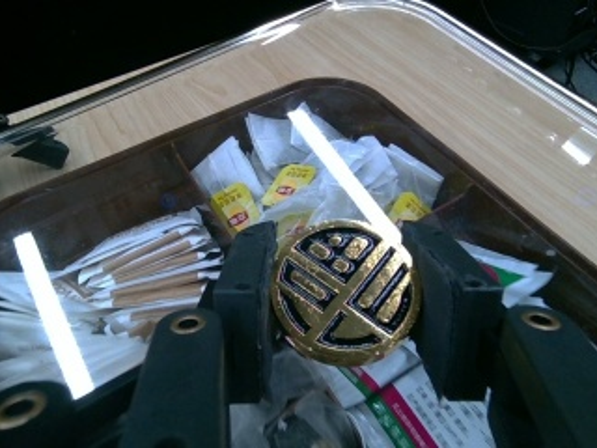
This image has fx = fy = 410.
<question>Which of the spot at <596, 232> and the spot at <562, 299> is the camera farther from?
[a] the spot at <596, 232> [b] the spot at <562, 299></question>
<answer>a</answer>
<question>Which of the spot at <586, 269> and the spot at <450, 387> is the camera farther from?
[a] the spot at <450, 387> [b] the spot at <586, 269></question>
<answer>b</answer>
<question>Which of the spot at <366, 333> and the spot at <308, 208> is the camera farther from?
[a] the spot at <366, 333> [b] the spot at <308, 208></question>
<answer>b</answer>
